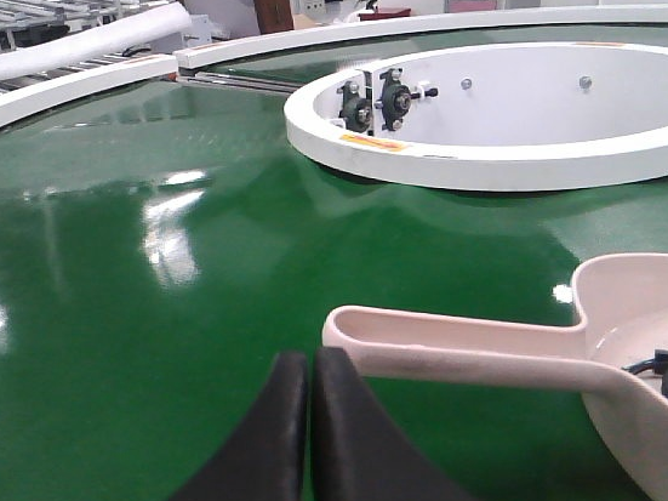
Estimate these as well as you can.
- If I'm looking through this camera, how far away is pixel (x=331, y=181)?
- 0.65m from the camera.
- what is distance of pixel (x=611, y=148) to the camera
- That's 0.57m.
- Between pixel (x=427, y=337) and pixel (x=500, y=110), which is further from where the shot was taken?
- The farther one is pixel (x=500, y=110).
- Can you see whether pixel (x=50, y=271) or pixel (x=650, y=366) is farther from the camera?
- Pixel (x=50, y=271), I'd say.
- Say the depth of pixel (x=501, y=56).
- 1.09m.
